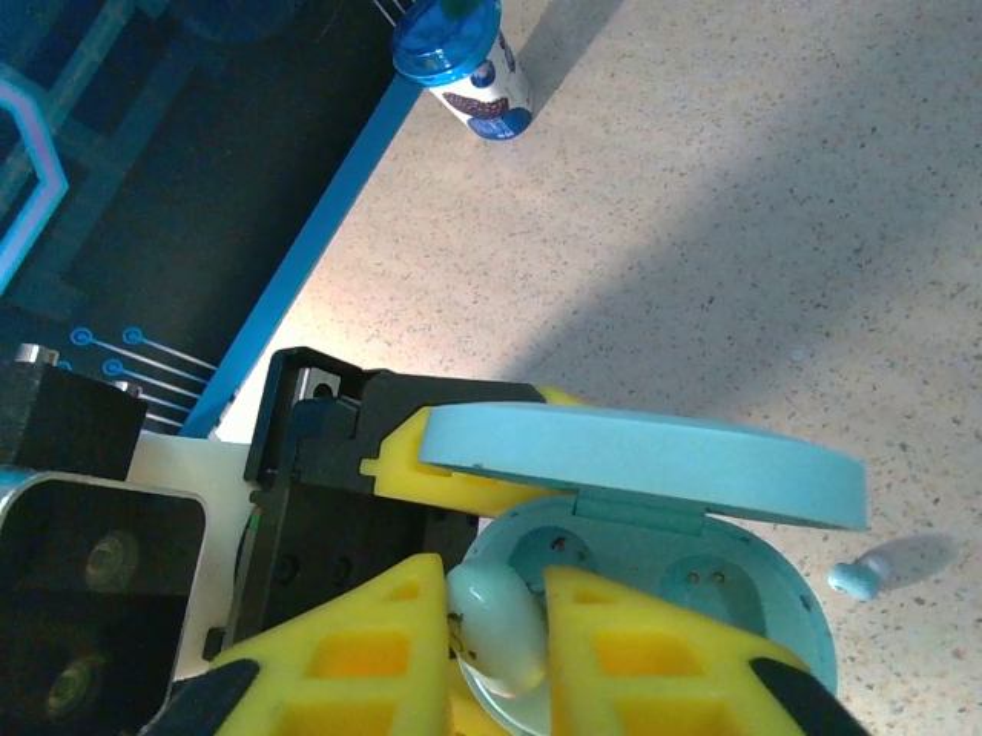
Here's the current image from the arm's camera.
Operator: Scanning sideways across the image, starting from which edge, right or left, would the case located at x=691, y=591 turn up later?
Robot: left
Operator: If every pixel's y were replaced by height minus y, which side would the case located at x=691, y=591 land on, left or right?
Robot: right
